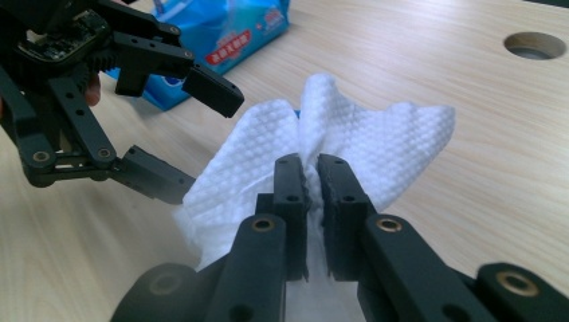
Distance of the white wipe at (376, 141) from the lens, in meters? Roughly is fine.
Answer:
0.10m from the camera.
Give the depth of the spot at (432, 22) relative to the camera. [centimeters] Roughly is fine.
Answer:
Estimated at 33cm.
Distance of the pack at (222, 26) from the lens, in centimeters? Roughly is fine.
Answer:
Close to 29cm.
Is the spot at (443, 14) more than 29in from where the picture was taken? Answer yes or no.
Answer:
no
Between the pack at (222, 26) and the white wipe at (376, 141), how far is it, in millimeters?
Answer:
Roughly 247mm.
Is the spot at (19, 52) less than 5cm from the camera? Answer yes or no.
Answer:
no
